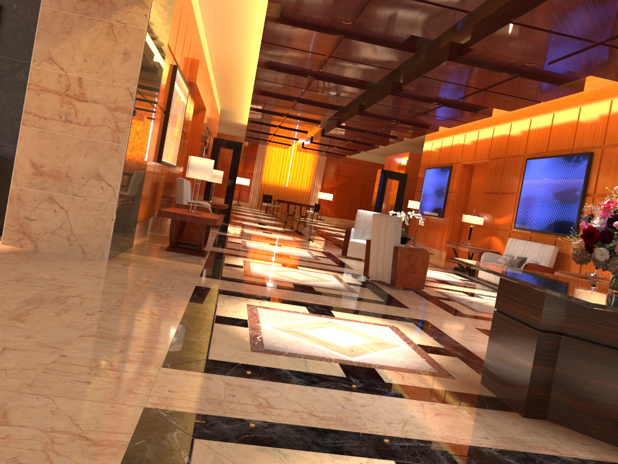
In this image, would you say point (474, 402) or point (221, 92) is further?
point (221, 92)

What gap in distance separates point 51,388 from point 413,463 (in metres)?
1.54

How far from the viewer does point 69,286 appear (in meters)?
4.12

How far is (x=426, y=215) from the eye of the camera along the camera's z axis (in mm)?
15837

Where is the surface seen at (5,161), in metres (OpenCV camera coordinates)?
(-3.56, -0.57, 6.27)

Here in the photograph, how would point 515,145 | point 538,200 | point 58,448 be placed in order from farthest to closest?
point 515,145
point 538,200
point 58,448

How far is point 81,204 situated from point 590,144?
799 centimetres

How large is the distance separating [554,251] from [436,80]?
11.6ft

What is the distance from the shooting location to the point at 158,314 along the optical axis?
3755mm

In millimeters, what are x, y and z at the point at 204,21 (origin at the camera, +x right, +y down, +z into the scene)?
(-2133, -3849, 10895)

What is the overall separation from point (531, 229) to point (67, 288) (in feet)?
28.5

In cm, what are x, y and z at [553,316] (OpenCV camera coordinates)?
(135, 58, 295)

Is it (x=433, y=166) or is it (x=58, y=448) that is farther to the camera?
(x=433, y=166)

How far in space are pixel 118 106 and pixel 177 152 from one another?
4344mm

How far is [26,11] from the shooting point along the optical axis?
245 inches

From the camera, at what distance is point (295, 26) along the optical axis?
7348 millimetres

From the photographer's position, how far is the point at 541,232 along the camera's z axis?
389 inches

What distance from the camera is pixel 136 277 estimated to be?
4.90m

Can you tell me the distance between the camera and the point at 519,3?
18.8ft

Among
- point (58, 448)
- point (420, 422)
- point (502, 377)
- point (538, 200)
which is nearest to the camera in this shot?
point (58, 448)

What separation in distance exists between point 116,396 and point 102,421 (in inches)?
9.9

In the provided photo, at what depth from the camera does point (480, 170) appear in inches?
544

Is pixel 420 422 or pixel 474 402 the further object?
pixel 474 402
